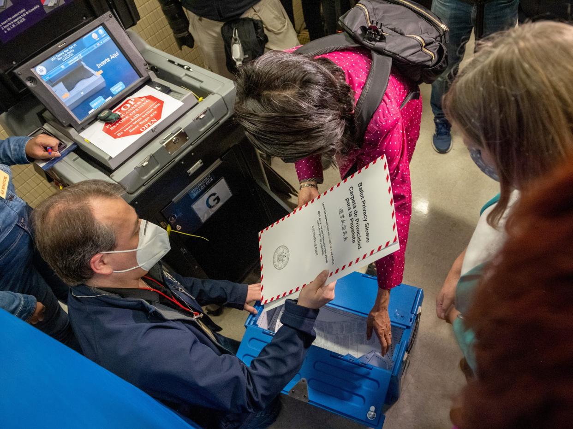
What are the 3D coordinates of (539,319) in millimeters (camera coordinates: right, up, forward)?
(265, -111, 416)

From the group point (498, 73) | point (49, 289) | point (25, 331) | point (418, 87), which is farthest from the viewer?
point (49, 289)

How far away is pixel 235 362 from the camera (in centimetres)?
116

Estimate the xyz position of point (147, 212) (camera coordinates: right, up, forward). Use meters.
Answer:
(-0.58, 0.01, 1.65)

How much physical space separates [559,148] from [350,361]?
3.50 feet

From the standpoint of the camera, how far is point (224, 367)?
112 centimetres

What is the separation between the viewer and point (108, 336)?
1.10 m

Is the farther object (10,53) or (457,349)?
(457,349)

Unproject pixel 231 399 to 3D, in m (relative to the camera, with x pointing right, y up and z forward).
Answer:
(-0.15, -0.52, 1.11)

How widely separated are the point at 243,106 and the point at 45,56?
2.90 ft

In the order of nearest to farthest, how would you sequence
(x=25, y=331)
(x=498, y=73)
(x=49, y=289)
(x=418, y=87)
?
(x=25, y=331), (x=498, y=73), (x=418, y=87), (x=49, y=289)

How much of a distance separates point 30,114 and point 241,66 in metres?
1.03

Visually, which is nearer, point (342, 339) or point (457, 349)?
point (342, 339)

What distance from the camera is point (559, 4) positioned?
6.01 ft

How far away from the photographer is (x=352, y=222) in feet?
3.75

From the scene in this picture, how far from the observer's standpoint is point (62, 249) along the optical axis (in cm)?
115

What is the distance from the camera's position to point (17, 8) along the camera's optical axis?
141 cm

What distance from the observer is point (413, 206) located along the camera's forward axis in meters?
2.55

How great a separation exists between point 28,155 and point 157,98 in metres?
0.55

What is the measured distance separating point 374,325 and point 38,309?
1.30 m

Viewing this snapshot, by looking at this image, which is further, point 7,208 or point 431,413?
point 431,413

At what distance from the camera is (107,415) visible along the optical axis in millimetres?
439

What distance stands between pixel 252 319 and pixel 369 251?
0.84 metres
